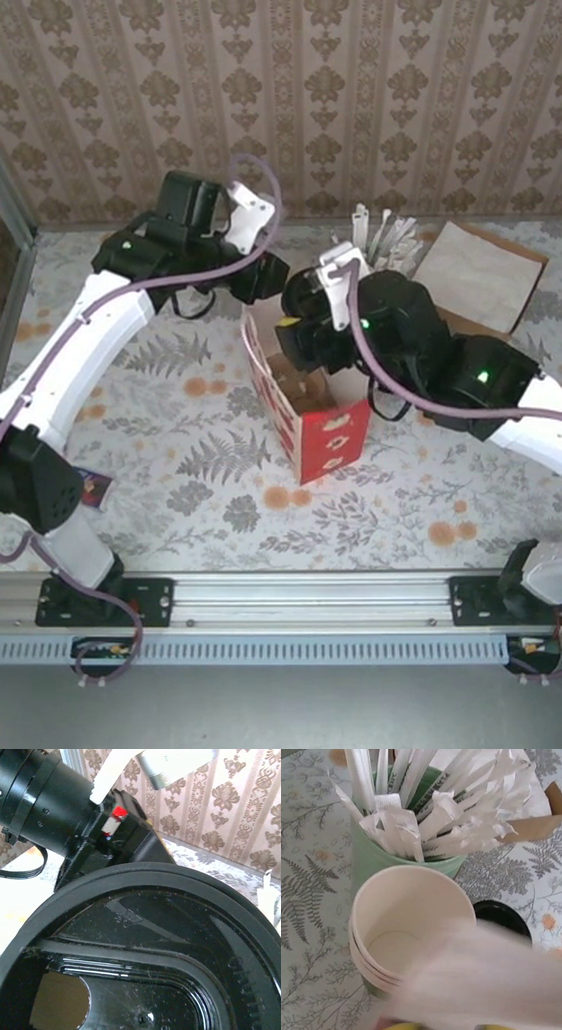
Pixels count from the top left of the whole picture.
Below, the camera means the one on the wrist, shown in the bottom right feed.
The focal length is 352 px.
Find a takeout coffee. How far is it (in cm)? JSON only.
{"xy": [407, 921], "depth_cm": 33.5}
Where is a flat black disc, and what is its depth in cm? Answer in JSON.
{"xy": [503, 916], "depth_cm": 41.9}
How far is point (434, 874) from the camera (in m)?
0.27
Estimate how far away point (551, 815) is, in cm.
49.1
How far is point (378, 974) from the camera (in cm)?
24.7
